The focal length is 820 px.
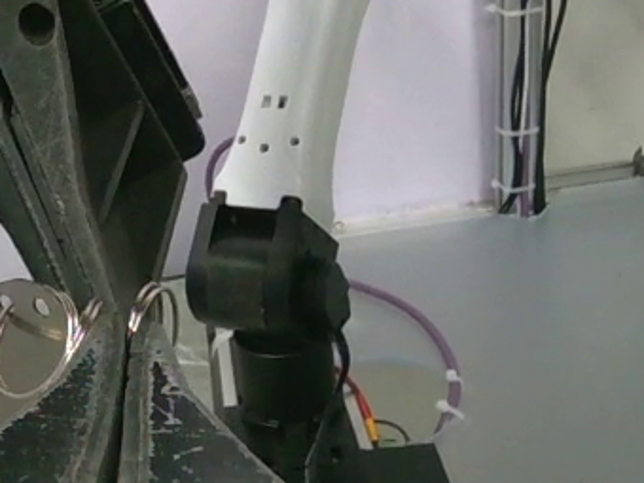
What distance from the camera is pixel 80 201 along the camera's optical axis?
0.166m

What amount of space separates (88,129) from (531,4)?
0.599 metres

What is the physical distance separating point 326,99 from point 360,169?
0.312 m

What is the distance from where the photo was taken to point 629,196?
0.816 metres

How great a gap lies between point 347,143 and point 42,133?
0.629 m

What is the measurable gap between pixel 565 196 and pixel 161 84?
0.667 meters

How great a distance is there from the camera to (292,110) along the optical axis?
1.583ft

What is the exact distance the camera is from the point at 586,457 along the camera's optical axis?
49.9 cm

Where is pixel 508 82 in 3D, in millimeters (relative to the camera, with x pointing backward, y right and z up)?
(-759, 159, 140)

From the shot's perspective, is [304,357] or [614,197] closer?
[304,357]

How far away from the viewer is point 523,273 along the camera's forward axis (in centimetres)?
69.8

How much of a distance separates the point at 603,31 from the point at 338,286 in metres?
0.572

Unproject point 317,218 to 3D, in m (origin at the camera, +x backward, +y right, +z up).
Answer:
(-0.482, -0.005, 0.013)

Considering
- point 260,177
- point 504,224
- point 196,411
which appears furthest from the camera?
point 504,224

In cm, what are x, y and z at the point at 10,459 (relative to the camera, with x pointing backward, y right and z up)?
(-7.9, -3.1, -2.2)

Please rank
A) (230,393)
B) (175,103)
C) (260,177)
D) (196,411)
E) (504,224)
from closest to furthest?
(196,411) < (175,103) < (260,177) < (230,393) < (504,224)

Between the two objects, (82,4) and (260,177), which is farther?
(260,177)

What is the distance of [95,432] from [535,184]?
2.435ft

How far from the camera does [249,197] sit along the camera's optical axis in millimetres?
474

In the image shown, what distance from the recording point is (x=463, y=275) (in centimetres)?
70.5

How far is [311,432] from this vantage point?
1.663 feet

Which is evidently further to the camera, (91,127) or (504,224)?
(504,224)

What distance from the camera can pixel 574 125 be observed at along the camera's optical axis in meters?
0.946
